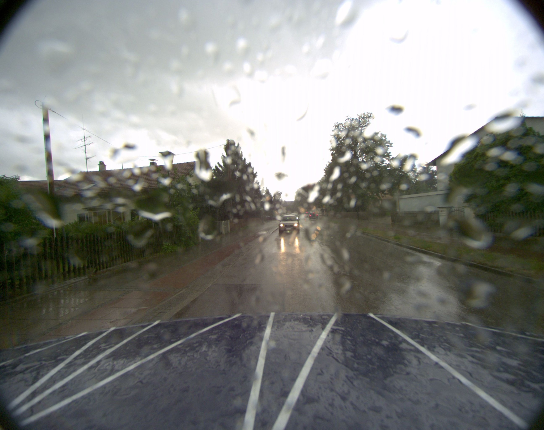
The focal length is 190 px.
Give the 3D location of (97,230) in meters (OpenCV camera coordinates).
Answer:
(-7.47, 0.55, 8.12)

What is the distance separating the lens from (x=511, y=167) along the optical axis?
778 centimetres

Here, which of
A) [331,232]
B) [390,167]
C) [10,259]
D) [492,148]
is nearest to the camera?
[10,259]

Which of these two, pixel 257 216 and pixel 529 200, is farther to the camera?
pixel 257 216

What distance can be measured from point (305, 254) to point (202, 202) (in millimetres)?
10317

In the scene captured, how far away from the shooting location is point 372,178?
27.2 m

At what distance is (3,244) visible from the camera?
338 centimetres

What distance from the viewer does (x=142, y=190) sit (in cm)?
1574

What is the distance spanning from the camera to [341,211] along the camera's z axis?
119 feet

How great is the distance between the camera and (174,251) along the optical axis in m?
8.00

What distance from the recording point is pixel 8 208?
11.1 feet

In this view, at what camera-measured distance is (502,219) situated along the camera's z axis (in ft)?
26.2

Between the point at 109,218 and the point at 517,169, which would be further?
the point at 109,218

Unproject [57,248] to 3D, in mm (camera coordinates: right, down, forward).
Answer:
(-4641, 667, 4105)

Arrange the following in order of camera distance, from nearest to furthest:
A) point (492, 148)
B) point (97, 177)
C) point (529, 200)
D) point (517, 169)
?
point (529, 200)
point (517, 169)
point (492, 148)
point (97, 177)

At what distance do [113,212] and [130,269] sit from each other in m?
13.0

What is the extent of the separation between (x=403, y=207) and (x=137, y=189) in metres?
28.2

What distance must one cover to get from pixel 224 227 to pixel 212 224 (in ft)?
3.06

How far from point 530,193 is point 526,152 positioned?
6.47ft

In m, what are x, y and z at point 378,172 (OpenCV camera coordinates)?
(15.16, -6.39, 27.46)

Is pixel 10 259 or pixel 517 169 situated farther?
pixel 517 169

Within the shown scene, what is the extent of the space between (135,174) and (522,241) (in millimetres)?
26771

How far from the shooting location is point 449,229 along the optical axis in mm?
10658
